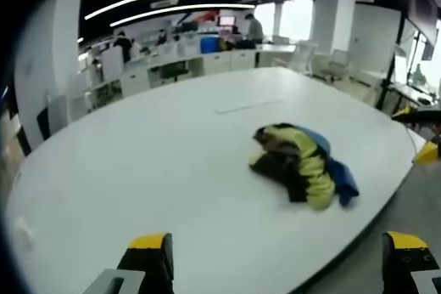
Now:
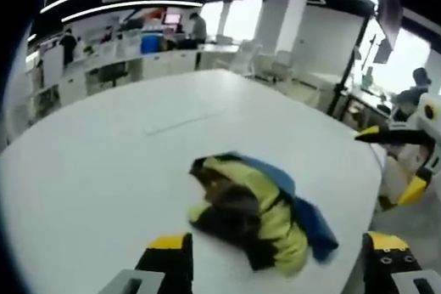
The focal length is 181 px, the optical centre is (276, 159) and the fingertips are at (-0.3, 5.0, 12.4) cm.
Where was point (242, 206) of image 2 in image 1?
[288, 151]
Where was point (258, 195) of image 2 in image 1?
[301, 148]
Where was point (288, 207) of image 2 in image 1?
[323, 160]
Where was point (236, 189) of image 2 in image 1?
[286, 142]
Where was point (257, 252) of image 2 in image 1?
[295, 189]
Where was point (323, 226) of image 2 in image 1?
[349, 178]
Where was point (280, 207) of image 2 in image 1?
[316, 159]
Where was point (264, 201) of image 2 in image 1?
[305, 152]
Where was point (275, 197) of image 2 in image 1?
[313, 150]
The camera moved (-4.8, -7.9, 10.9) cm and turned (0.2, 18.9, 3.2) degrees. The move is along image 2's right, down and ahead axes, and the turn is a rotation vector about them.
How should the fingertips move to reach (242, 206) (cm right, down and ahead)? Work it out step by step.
In image 1: (288, 151)
Lens distortion: small
Without the rotation = (288, 151) rotated by (-0.2, -18.9, -3.2) degrees = (227, 152)
Shift in y = 152 - 206 = -54 px
Pixels from centre = 152 - 159 = -7 px
Depth = (focal length * move down - pixels from centre * move ahead) / shift = (181 * (-7.9) - (-7) * 10.9) / (-54) = (-1429.9 - (-76.3)) / (-54) = -1353.6 / (-54) = 25.1 cm
Right of the camera: about -4.8 cm
Down from the camera: about 6.7 cm
Offset = (right, down, depth) - fingertips = (-4.8, 6.7, 25.1) - (-0.3, 5.0, 12.4) = (-4.5, 1.7, 12.7) cm
Is that point where the fingertips would close? no
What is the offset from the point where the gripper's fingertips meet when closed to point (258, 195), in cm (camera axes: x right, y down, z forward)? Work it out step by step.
In image 1: (301, 148)
Lens distortion: small
Without the rotation = (301, 148) rotated by (-0.2, -18.9, -3.2) degrees = (240, 149)
Shift in y = 149 - 195 = -46 px
Pixels from centre = 149 - 159 = -10 px
Depth = (focal length * move down - pixels from centre * move ahead) / shift = (181 * (-7.9) - (-10) * 10.9) / (-46) = (-1429.9 - (-109)) / (-46) = -1320.9 / (-46) = 28.7 cm
Right of the camera = (x - centre x) * depth / focal length = (258 - 276) * 28.7 / 181 = -2.9 cm
Down from the camera = (y - centre y) * depth / focal length = (195 - 159) * 28.7 / 181 = 5.7 cm
Offset = (right, down, depth) - fingertips = (-2.9, 5.7, 28.7) - (-0.3, 5.0, 12.4) = (-2.6, 0.7, 16.3) cm
Is that point where the fingertips would close? no
